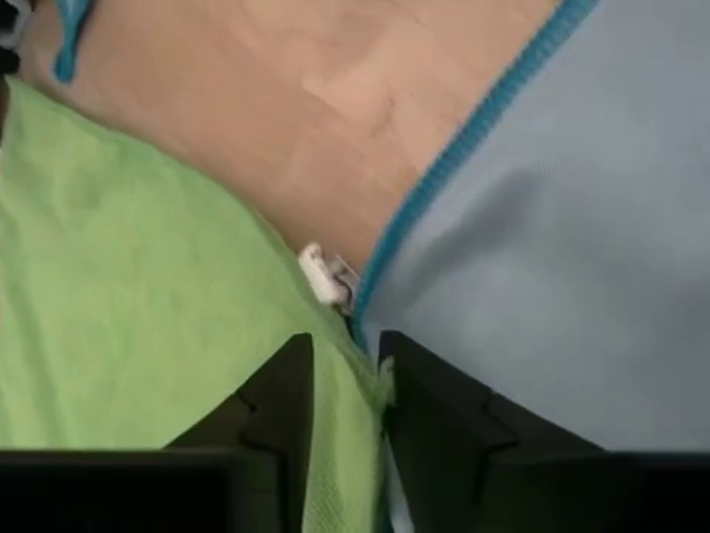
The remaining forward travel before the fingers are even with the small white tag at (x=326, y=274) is 1.4 inches.
